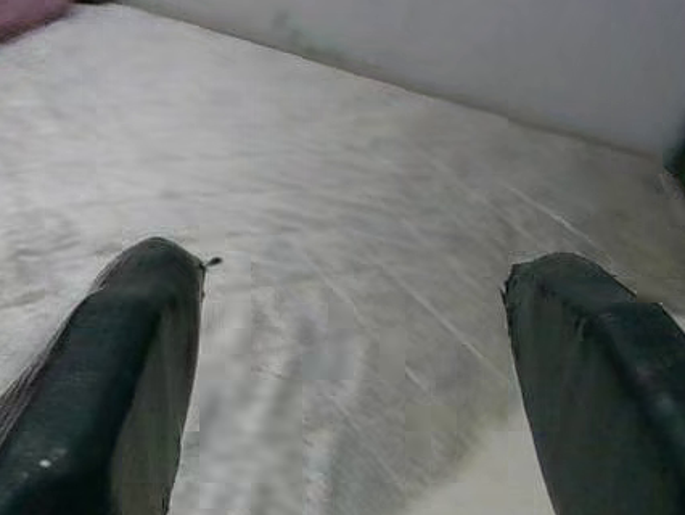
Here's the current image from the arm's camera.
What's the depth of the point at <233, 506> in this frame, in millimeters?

Somewhere near 469 mm.

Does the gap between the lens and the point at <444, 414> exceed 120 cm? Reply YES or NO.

NO

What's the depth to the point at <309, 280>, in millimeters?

It's roughly 709 mm from the lens.

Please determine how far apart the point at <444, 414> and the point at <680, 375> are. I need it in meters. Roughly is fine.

Estimated: 0.55 m.

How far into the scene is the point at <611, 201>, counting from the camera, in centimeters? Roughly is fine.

The point at <611, 201> sits about 105 cm away.

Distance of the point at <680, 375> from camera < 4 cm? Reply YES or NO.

NO

